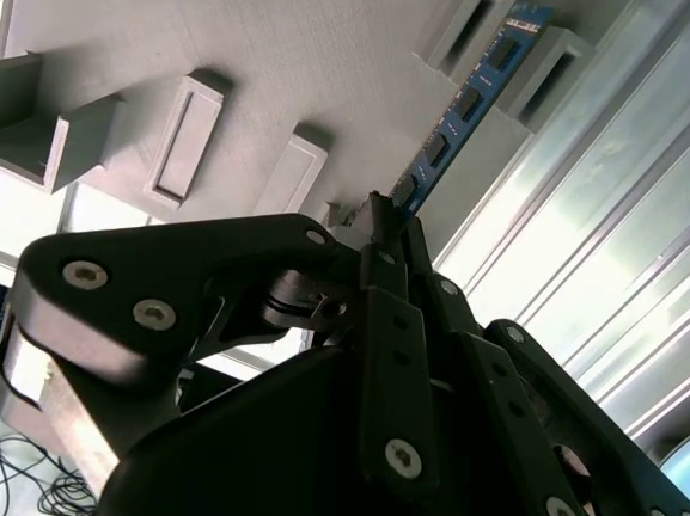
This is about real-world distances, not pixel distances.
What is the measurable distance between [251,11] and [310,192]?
78 mm

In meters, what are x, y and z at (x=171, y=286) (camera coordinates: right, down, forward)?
(-0.030, 0.005, 0.083)

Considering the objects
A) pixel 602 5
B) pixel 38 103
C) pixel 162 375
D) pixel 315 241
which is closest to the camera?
pixel 162 375

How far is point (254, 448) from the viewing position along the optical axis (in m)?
0.065

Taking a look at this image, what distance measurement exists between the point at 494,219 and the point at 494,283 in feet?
0.124

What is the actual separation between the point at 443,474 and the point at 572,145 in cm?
18.2

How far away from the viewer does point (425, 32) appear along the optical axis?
0.185 metres

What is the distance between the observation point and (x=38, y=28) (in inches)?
7.50

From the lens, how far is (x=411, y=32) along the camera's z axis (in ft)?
0.609

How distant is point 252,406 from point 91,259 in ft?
0.122

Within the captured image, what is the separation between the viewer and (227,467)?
0.200 feet

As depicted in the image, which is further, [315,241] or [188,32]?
[188,32]

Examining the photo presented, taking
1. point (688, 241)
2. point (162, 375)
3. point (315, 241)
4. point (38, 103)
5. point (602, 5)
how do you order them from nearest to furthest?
point (162, 375)
point (315, 241)
point (602, 5)
point (38, 103)
point (688, 241)

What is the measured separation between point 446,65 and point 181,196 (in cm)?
12.7

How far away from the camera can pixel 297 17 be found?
184mm

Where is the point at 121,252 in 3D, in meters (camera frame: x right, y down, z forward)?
(-0.039, -0.001, 0.084)

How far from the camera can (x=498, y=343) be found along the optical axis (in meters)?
0.120

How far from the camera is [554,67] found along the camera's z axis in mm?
173

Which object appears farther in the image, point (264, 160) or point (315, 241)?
point (264, 160)

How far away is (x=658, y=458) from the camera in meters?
0.286

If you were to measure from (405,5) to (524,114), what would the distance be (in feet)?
0.202

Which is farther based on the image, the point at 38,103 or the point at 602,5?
the point at 38,103

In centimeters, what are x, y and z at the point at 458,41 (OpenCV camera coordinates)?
(4.1, -7.9, 17.1)
